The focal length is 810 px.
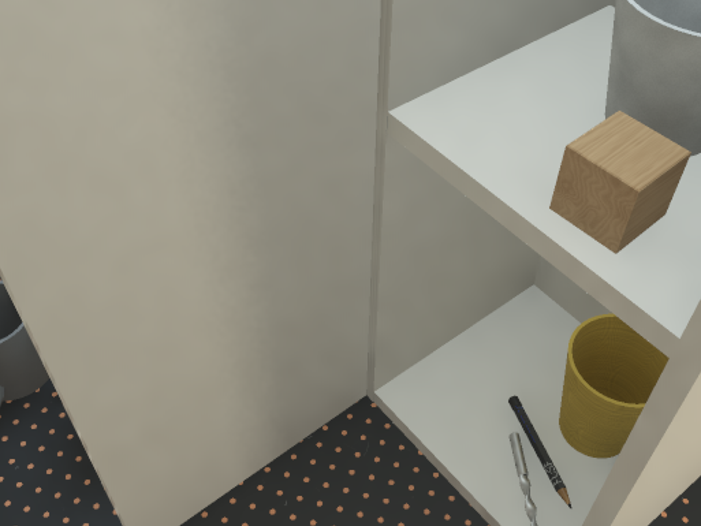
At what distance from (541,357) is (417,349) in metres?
0.118

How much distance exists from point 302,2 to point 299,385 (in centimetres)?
31.7

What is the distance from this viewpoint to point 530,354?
2.386 ft

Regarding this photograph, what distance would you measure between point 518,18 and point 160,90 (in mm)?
243

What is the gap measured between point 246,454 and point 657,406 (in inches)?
13.44

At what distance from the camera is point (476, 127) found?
0.469m

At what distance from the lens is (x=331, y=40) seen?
16.73 inches

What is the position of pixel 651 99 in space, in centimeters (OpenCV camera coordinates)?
(16.0, -8.7, 42.5)

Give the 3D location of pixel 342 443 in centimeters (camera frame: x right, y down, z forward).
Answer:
(-0.7, 15.4, 68.3)

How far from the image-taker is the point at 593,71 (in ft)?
1.668

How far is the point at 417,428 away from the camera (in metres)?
0.675

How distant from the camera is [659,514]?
25.10 inches

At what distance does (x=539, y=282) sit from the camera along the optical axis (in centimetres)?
77.5

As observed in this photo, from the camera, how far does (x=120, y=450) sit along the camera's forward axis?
520 millimetres
